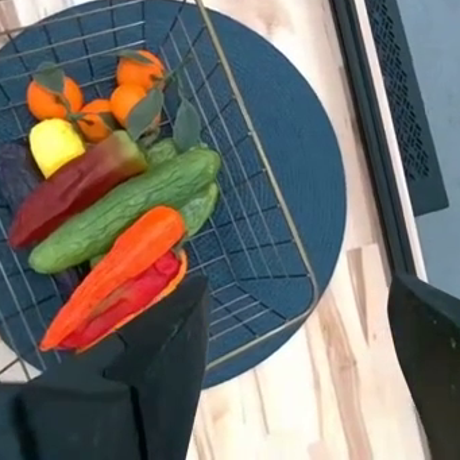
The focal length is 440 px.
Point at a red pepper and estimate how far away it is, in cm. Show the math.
Pixel: (112, 162)
Endpoints: (10, 231), (136, 146)
Apparent span = sqrt((136 - 10)^2 + (231 - 146)^2) = 152 px
Actual span ≈ 11.8 cm
Distance from the camera = focal length * actual span / apparent span = 440 * 11.8 / 152 = 34.2 cm
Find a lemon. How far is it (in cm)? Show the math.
Pixel: (55, 142)
Endpoints: (34, 156), (73, 129)
Apparent span = sqrt((73 - 34)^2 + (156 - 129)^2) = 47 px
Actual span ≈ 3.8 cm
Distance from the camera = focal length * actual span / apparent span = 440 * 3.8 / 47 = 35.6 cm
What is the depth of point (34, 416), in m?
0.04
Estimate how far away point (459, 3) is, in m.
1.62
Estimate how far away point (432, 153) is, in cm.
84.7
